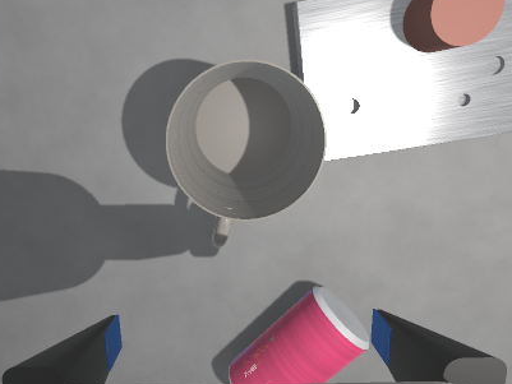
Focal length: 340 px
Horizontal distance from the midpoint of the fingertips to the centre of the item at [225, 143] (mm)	68
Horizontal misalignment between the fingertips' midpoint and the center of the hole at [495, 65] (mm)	217
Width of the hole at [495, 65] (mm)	13
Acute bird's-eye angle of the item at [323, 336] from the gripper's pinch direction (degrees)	48
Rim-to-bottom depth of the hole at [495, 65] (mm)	4
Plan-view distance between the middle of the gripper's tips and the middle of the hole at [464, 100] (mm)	190
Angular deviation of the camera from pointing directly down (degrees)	16
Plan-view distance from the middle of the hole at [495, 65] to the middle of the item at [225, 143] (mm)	189
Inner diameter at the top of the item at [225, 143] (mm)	89
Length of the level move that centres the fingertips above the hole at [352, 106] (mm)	120
